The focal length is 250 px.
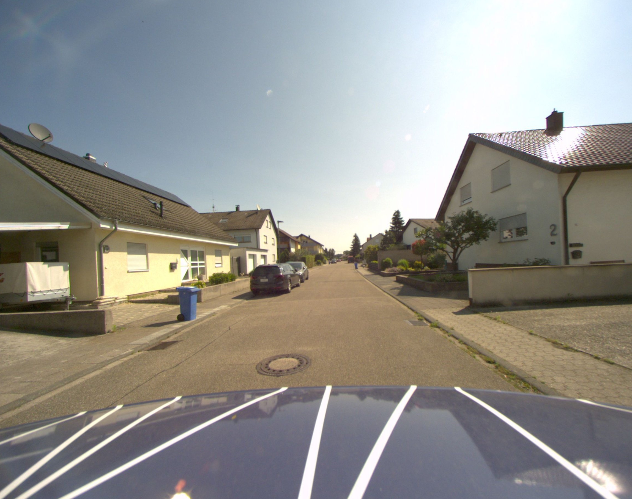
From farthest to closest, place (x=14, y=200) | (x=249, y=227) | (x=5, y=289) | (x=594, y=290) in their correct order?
(x=249, y=227), (x=14, y=200), (x=5, y=289), (x=594, y=290)

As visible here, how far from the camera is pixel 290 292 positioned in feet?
42.0

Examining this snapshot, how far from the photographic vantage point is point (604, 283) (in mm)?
6256

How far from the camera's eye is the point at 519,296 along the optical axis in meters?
6.44

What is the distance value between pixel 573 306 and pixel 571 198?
5.39 meters

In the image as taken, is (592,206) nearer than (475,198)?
Yes

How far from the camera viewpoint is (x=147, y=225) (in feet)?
38.2

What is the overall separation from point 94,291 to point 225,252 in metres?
10.8

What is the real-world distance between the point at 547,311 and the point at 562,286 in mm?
820

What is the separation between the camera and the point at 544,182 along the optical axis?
9.89 metres

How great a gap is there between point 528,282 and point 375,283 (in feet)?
31.3

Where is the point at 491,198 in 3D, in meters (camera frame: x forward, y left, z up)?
(13.41, -9.69, 2.79)

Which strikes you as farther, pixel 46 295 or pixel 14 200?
pixel 14 200

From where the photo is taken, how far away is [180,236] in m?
13.8

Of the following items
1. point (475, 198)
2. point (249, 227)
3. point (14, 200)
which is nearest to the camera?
point (14, 200)

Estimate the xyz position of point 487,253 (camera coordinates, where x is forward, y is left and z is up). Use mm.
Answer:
(13836, -9881, -267)

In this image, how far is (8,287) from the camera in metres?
7.90

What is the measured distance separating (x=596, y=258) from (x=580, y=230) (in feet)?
4.06

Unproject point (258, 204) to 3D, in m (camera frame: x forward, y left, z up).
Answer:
(41.31, 9.14, 7.05)

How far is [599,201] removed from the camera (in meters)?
9.09

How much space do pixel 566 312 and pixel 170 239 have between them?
15.6 meters

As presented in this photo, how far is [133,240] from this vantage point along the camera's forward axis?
11.5m

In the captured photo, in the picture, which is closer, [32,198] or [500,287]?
[500,287]
